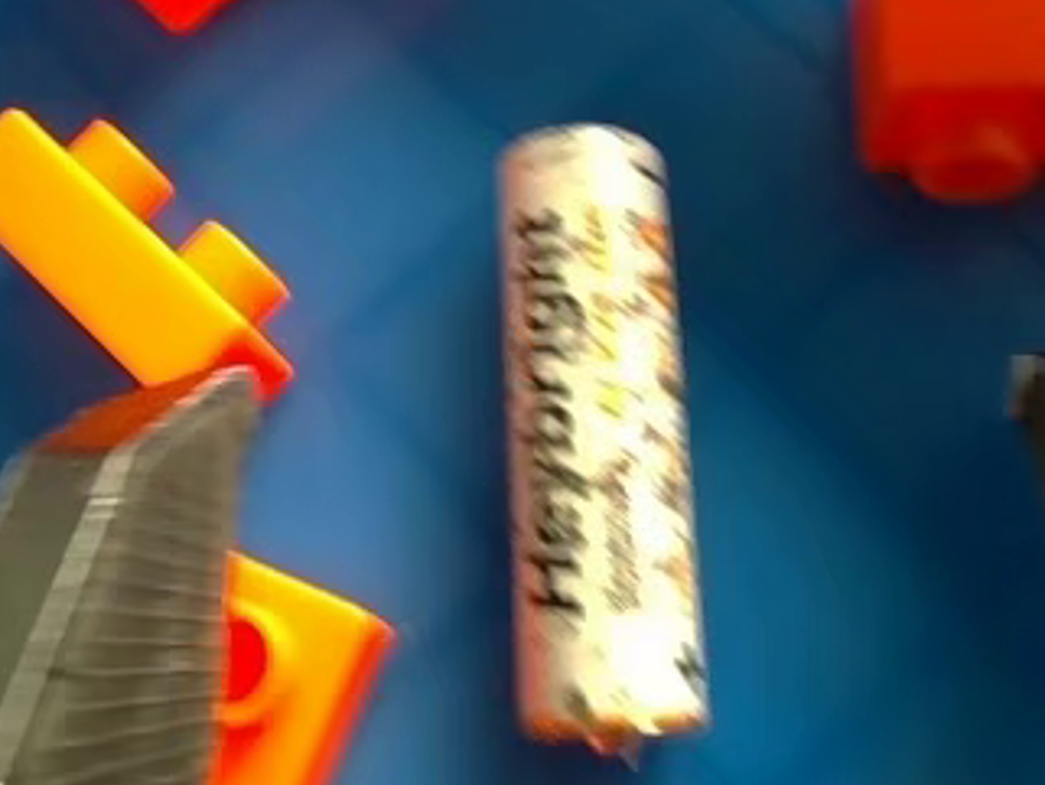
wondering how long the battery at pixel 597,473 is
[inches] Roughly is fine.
Approximately 2 inches.
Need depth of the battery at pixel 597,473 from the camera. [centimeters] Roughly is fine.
That's 10 centimeters.
